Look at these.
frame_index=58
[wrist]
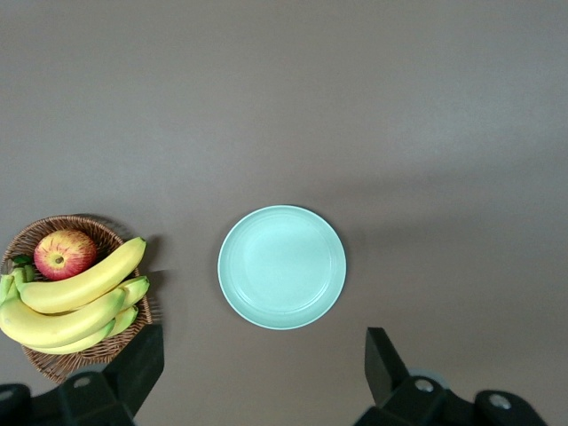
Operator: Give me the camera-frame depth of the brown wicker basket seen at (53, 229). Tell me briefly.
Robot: The depth is 51.4 cm.
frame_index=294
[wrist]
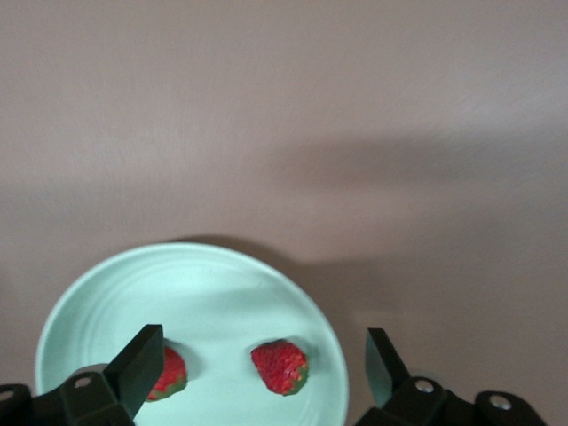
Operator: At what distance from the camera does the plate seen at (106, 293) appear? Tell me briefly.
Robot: Its depth is about 22.5 cm.
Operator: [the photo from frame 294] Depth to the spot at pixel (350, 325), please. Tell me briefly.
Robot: Estimated at 23.5 cm.
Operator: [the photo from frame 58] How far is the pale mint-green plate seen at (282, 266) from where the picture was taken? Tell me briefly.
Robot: Estimated at 55.3 cm.
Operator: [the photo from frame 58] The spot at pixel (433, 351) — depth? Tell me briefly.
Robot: The depth is 58.4 cm.
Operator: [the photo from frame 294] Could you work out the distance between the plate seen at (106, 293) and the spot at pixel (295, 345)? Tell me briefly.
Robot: Straight line: 12.9 cm.
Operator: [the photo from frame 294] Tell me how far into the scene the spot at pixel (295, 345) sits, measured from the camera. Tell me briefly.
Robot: 22.4 cm, roughly.
